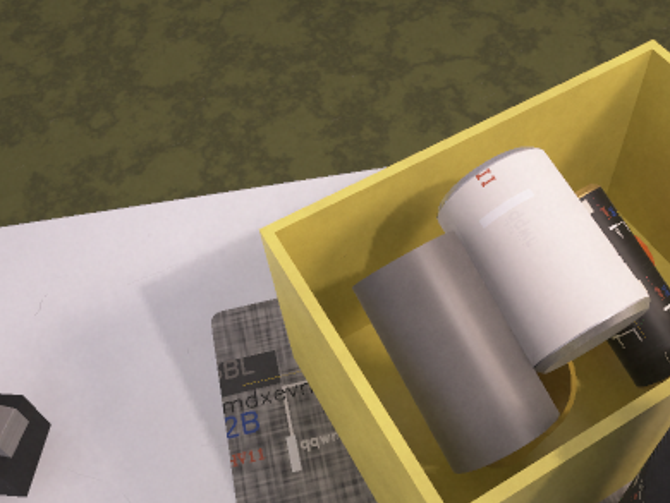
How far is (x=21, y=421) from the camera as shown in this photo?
0.537m

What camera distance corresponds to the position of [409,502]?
0.422m

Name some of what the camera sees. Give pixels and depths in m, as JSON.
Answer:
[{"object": "mug", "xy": [456, 354], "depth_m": 0.406}, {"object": "can", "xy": [542, 256], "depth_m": 0.415}]

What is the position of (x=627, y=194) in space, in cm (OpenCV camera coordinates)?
(23.6, -4.6, 63.5)

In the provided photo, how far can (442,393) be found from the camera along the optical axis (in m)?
0.410

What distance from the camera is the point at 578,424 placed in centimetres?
56.3

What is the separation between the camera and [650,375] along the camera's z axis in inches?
19.96

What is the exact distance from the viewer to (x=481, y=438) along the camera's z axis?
404 millimetres

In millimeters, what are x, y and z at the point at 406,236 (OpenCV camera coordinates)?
(49, -11, 549)

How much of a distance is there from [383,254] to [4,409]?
0.266 m

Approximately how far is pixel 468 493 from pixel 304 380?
5.62 inches

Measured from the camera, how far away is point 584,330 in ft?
1.318

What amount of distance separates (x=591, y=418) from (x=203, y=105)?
1.691m

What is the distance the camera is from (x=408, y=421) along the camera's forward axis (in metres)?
0.575

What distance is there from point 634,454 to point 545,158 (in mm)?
182
